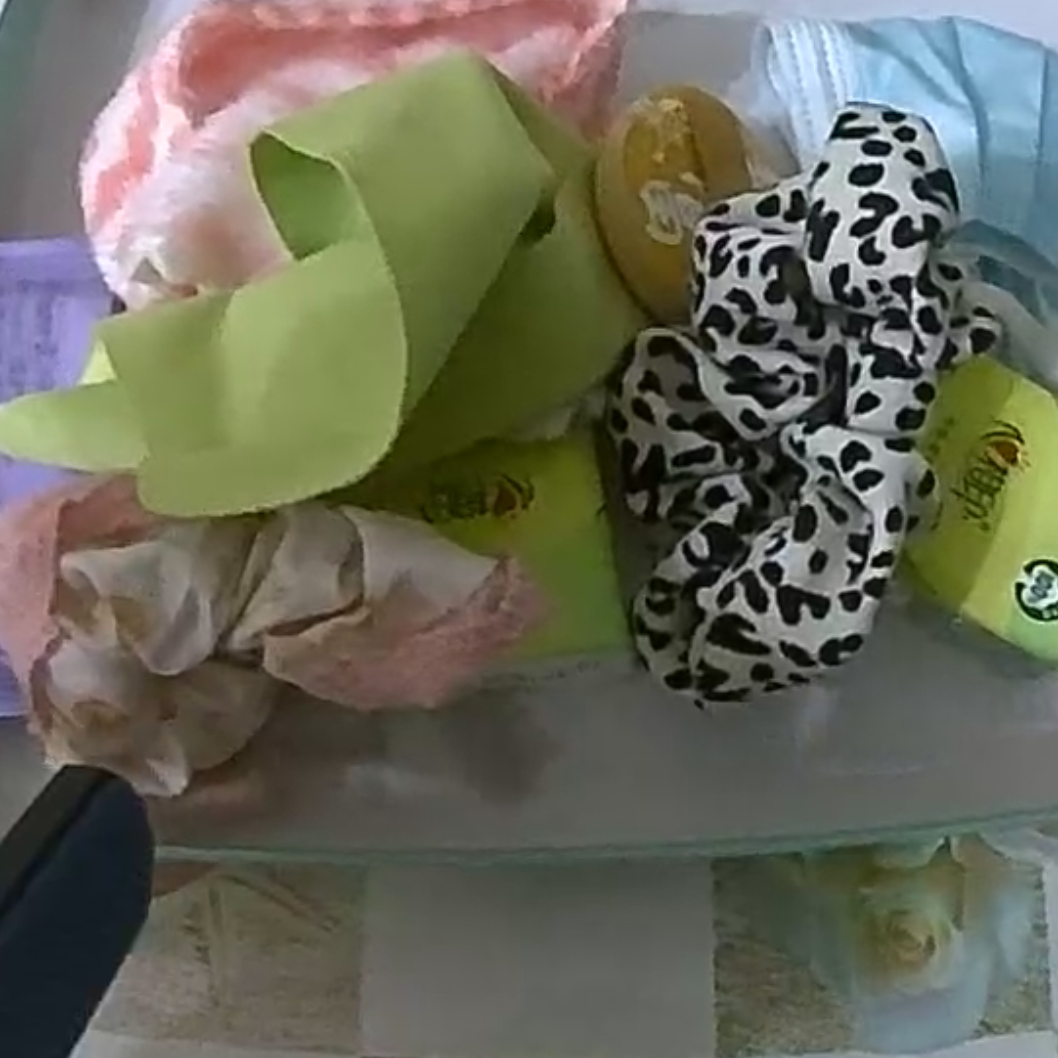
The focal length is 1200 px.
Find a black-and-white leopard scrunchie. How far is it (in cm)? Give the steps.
Pixel: (765, 427)
Edge pixels: (664, 683), (913, 115)
Size in pixels = sqrt((913 - 664)^2 + (683 - 115)^2) = 620 px
True size: about 9.7 cm
Distance from the camera = focal length * true size / size in pixels = 1200 * 9.7 / 620 = 18.8 cm
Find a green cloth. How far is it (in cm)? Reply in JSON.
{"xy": [448, 304], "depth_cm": 15.6}
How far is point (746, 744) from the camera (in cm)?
20.7
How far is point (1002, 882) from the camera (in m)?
0.200
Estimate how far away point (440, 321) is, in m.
0.155
